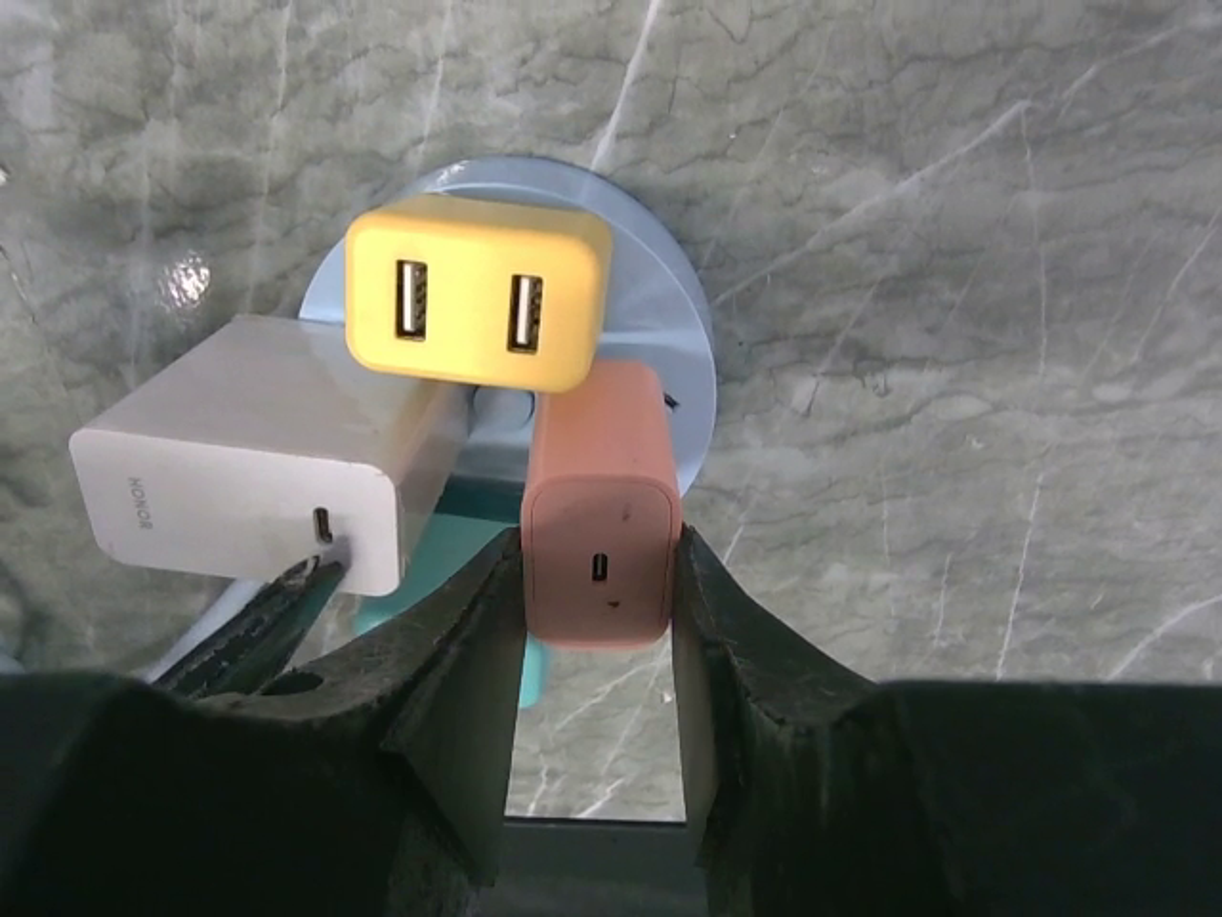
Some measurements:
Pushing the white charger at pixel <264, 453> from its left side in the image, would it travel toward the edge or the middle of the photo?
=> The middle
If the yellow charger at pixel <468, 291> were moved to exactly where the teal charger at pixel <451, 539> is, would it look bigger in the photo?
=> No
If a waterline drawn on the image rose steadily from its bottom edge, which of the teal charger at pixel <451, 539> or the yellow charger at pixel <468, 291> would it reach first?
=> The teal charger
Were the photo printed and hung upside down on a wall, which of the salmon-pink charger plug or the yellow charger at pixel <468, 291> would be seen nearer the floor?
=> The yellow charger
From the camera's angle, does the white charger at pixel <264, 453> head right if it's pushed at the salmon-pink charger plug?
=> Yes
